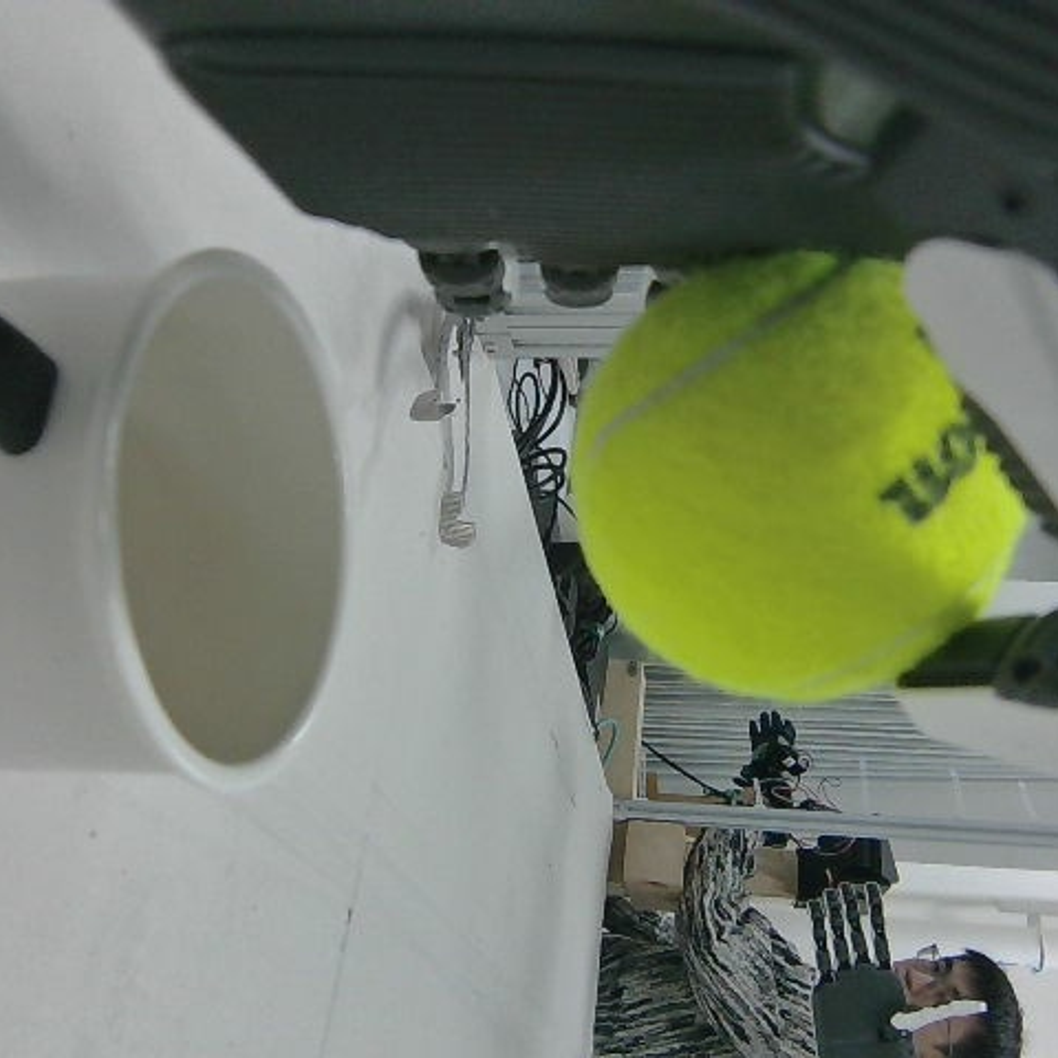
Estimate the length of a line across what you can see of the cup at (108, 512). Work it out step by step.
Physical size ≈ 7.9 cm
Opposite edges: (108, 281), (108, 768)
Size in pixels = 768 - 281 = 487 px
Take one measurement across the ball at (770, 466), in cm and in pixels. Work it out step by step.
Physical size ≈ 5.9 cm
Opposite edges: (675, 285), (886, 684)
Size in pixels = √((886 - 675)² + (684 - 285)²) = 451 px
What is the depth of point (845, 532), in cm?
11.8
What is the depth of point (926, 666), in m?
0.134
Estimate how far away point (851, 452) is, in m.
0.116
